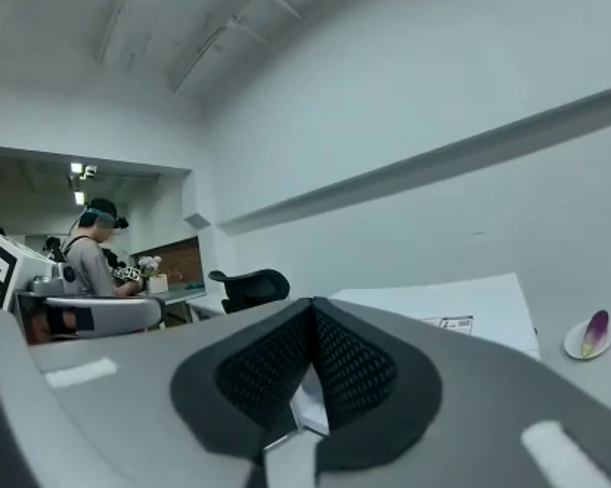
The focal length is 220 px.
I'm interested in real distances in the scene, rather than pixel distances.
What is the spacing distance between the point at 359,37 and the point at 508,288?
1.671m

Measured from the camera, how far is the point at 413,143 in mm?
1038

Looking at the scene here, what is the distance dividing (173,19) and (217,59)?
2.015 feet

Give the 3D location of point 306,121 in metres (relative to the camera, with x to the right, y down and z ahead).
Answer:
(-0.003, -0.893, 1.464)

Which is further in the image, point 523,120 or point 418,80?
point 418,80

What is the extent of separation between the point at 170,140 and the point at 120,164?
604mm

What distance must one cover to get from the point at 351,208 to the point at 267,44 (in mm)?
1786

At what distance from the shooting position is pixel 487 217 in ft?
3.253

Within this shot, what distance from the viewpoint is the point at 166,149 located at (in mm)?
2069

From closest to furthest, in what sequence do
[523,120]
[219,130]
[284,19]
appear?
[523,120] → [284,19] → [219,130]

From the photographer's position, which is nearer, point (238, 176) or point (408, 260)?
point (408, 260)

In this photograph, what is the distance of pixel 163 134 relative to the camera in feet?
6.666

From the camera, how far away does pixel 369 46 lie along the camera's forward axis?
1048 mm

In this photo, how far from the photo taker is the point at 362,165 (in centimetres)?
125.7

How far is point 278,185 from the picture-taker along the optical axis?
1.730 meters

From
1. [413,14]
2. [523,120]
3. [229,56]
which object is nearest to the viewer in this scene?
[523,120]

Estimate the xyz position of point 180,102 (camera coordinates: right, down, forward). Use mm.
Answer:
(-1561, -1628, 2149)

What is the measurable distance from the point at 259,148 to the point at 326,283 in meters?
1.286

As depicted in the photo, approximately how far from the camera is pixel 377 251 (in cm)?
145.1

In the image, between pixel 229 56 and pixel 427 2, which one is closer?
pixel 427 2

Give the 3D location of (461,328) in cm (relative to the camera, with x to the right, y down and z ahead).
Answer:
(20.6, 12.4, 26.5)

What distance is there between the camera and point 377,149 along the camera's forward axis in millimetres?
1178

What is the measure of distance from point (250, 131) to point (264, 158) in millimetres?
361
